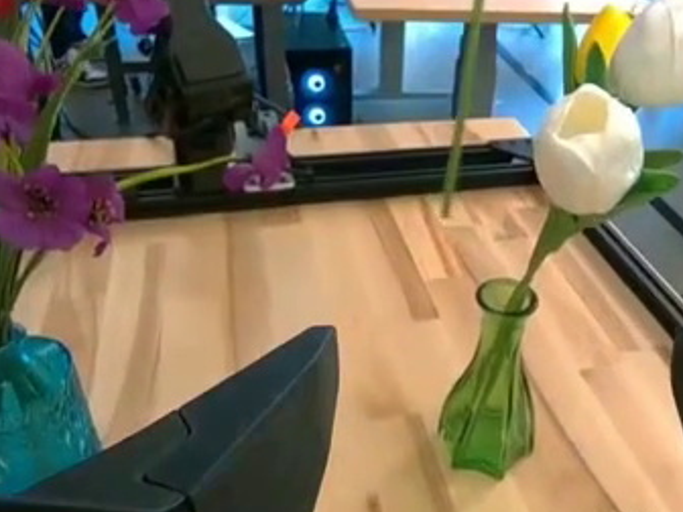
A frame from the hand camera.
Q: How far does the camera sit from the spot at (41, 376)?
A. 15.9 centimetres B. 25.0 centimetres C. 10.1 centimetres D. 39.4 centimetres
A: D.
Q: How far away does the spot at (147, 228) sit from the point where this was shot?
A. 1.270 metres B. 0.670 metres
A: B.
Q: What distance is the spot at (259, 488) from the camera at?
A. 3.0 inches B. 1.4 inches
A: A.
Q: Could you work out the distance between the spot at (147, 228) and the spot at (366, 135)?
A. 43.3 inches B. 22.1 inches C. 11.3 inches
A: C.
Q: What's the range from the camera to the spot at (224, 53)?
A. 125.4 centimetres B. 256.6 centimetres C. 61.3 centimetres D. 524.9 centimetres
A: C.
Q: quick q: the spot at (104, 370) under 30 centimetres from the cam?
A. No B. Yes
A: A.
